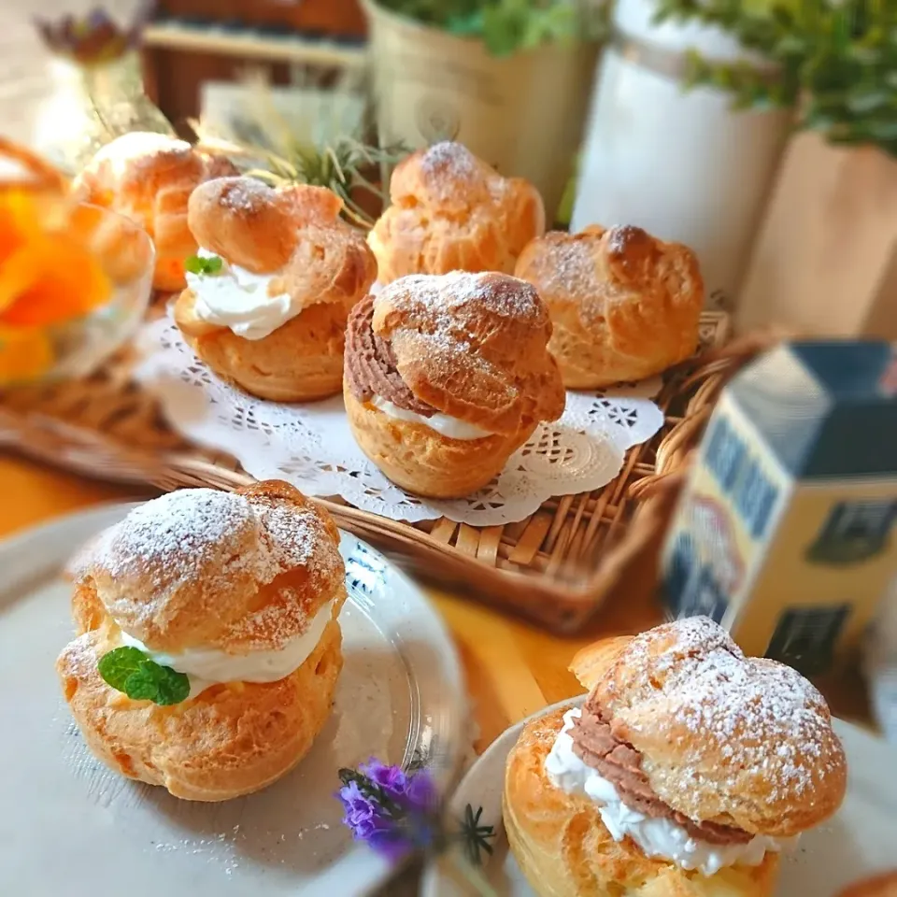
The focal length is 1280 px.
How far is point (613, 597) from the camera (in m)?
0.31
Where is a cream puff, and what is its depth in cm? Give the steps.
Position in the image: (207, 638)
Edges: (151, 784), (272, 481)
Apparent span = √((272 − 151)² + (784 − 481)²) = 326 px
Real span ≈ 8.8 cm
Depth = focal length × real span ÷ apparent span = 1280 × 8.8 ÷ 326 = 34.6 cm
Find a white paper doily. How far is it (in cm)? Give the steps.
Position in the image: (344, 463)
Edges: (135, 374), (617, 467)
Apparent span = √((617 − 135)² + (467 − 374)²) = 491 px
Real span ≈ 12.9 cm
Depth = focal length × real span ÷ apparent span = 1280 × 12.9 ÷ 491 = 33.6 cm
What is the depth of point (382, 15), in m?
0.32
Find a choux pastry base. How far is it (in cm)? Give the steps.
Position in the image: (202, 723)
Edges: (76, 720), (322, 726)
Apparent span = √((322 − 76)² + (726 − 720)²) = 246 px
Real span ≈ 6.8 cm
Depth = focal length × real span ÷ apparent span = 1280 × 6.8 ÷ 246 = 35.4 cm
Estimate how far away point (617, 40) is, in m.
0.34
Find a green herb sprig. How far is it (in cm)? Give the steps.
Position in the image: (143, 677)
Edges: (100, 660), (189, 694)
Apparent span = √((189 − 100)² + (694 − 660)²) = 95 px
Real span ≈ 2.6 cm
Depth = focal length × real span ÷ apparent span = 1280 × 2.6 ÷ 95 = 35.0 cm
